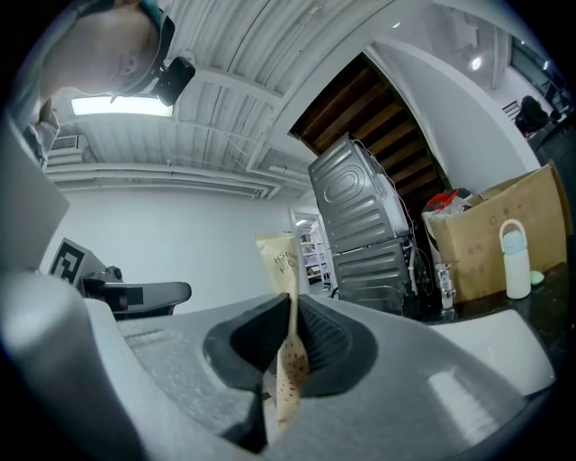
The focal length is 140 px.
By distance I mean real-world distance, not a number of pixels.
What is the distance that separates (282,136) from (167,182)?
1773 millimetres

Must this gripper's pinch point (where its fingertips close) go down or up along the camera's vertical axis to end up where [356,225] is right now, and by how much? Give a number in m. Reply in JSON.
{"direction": "up", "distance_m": 0.057}

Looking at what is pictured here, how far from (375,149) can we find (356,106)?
594 millimetres

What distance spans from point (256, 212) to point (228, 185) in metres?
0.69

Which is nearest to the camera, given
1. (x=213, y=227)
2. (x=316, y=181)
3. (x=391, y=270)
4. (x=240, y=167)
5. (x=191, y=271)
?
(x=391, y=270)

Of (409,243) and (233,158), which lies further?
(233,158)

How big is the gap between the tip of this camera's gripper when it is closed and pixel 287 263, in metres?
0.02

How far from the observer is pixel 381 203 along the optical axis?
0.73 m

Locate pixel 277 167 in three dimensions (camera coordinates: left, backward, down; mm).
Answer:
(204, -2025, -916)

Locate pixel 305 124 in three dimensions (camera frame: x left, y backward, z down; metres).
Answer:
(-0.195, -1.534, -1.334)

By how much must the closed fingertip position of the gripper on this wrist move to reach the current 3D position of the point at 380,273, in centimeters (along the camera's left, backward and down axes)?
(-55.4, -61.0, 23.5)

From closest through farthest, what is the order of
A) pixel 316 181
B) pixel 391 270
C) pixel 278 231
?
pixel 391 270, pixel 316 181, pixel 278 231

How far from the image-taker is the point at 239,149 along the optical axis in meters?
1.72

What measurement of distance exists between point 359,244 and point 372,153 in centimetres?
143.7

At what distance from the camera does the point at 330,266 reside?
3.08 meters

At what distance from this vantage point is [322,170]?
1095mm

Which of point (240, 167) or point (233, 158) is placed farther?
point (240, 167)

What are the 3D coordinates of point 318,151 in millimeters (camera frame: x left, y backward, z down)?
(-384, -1741, -1044)

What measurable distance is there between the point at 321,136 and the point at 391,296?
1.91 meters

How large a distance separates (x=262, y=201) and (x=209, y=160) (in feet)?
3.98

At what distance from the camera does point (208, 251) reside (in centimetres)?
178.5

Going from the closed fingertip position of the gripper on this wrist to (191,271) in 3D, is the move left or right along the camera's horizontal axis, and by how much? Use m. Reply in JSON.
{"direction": "left", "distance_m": 1.352}

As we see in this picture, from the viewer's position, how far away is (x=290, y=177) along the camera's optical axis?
7.668 ft

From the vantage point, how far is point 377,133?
1.33 metres

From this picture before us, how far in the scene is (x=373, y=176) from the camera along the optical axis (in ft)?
2.62

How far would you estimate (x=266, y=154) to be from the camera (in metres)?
2.01

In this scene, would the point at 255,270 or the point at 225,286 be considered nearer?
the point at 225,286
